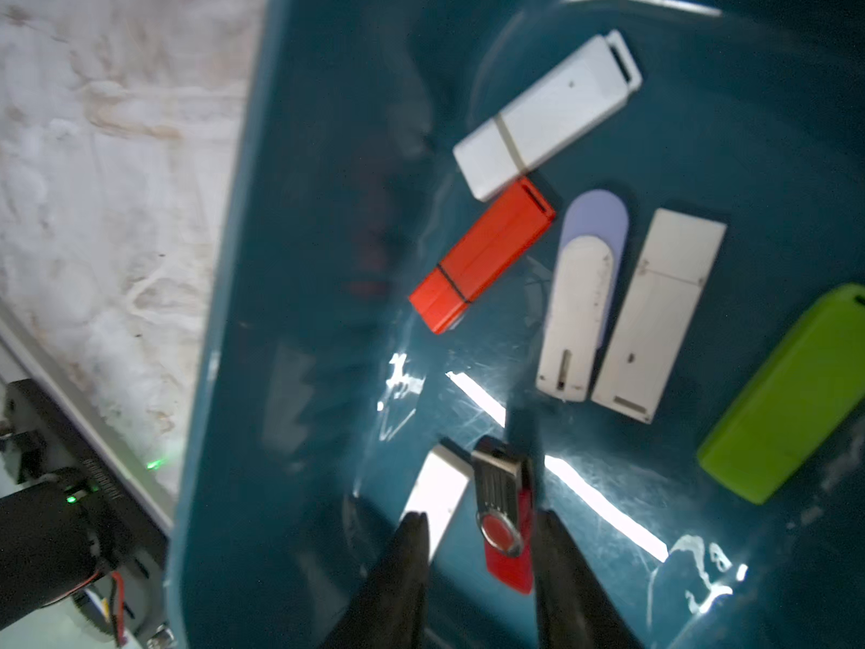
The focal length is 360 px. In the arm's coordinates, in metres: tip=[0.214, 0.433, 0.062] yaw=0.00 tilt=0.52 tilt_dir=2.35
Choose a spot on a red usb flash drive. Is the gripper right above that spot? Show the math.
Red usb flash drive: at (500, 506)
Where the gripper would land: (510, 485)
Error right in the picture ≈ -0.004 m
Error up in the picture ≈ -0.008 m
Picture right, in the arm's axes = (cos(yaw), sin(yaw)) = (cos(0.00), sin(0.00)) = (1.000, 0.000)
Picture up, in the arm's axes = (-sin(yaw), cos(yaw)) = (0.000, 1.000)
Move = error right × picture right + error up × picture up = -0.004 × (1.000, 0.000) + (-0.008) × (0.000, 1.000) = (-0.004, -0.008) m
Target = tip + move = (0.214, 0.433) + (-0.004, -0.008) = (0.210, 0.425) m
Distance to move = √((-0.004)² + (-0.008)²) = 0.009 m
Lined up (within 0.02 m)? 0.009 < 0.02, so yes
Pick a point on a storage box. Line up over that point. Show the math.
Storage box: at (307, 282)
Where the gripper would land: (510, 485)
Error right in the picture ≈ -0.050 m
Error up in the picture ≈ 0.060 m
Picture right, in the arm's axes = (cos(yaw), sin(yaw)) = (cos(0.00), sin(0.00)) = (1.000, 0.000)
Picture up, in the arm's axes = (-sin(yaw), cos(yaw)) = (0.000, 1.000)
Move = error right × picture right + error up × picture up = -0.050 × (1.000, 0.000) + 0.060 × (0.000, 1.000) = (-0.050, 0.060) m
Target = tip + move = (0.214, 0.433) + (-0.050, 0.060) = (0.164, 0.493) m
Distance to move = √((-0.050)² + 0.060²) = 0.078 m
Lined up before the move (within 0.02 m)? 0.078 ≥ 0.02, so no
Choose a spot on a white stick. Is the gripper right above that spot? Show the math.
White stick: at (439, 494)
Where the gripper would land: (510, 485)
Error right in the picture ≈ -0.032 m
Error up in the picture ≈ -0.015 m
Picture right, in the arm's axes = (cos(yaw), sin(yaw)) = (cos(0.00), sin(0.00)) = (1.000, 0.000)
Picture up, in the arm's axes = (-sin(yaw), cos(yaw)) = (0.000, 1.000)
Move = error right × picture right + error up × picture up = -0.032 × (1.000, 0.000) + (-0.015) × (0.000, 1.000) = (-0.032, -0.015) m
Target = tip + move = (0.214, 0.433) + (-0.032, -0.015) = (0.182, 0.418) m
Distance to move = √((-0.032)² + (-0.015)²) = 0.035 m
Lined up (within 0.02 m)? 0.035 ≥ 0.02, so no
